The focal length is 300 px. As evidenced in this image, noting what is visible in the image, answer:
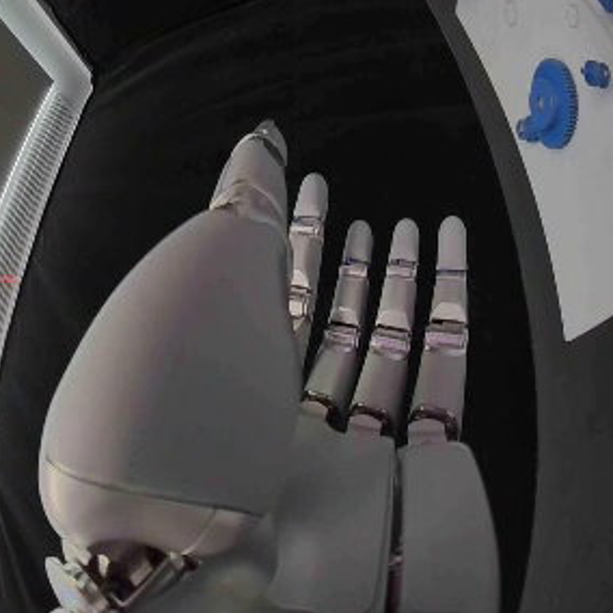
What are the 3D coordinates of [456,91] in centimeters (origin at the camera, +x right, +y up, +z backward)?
(34.6, 34.7, -54.2)

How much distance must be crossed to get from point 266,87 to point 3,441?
4.402 feet

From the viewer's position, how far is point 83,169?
85.7cm

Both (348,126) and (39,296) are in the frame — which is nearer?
(348,126)

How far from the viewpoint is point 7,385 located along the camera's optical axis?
73.2 cm

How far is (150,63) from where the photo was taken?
888 mm

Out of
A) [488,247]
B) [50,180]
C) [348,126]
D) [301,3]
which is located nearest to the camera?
[488,247]

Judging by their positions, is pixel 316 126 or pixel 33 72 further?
pixel 33 72

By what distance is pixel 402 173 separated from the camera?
542mm

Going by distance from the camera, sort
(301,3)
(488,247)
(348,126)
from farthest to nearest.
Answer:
1. (301,3)
2. (348,126)
3. (488,247)

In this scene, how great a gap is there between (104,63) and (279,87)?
3.780ft

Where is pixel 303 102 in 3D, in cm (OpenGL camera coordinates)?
(0.5, 38.2, -63.6)

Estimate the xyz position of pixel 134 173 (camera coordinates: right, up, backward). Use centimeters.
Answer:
(-51.0, 31.2, -74.7)

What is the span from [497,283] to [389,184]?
0.801 feet

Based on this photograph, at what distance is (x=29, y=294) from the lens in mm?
793

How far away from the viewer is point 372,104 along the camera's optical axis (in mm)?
588

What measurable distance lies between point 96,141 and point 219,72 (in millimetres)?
579

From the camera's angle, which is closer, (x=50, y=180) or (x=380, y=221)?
(x=380, y=221)

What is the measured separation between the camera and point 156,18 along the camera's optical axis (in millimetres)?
910

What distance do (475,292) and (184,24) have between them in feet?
4.064

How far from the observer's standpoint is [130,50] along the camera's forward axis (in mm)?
978

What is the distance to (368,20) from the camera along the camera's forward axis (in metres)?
0.640

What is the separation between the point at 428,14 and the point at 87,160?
1.224 m
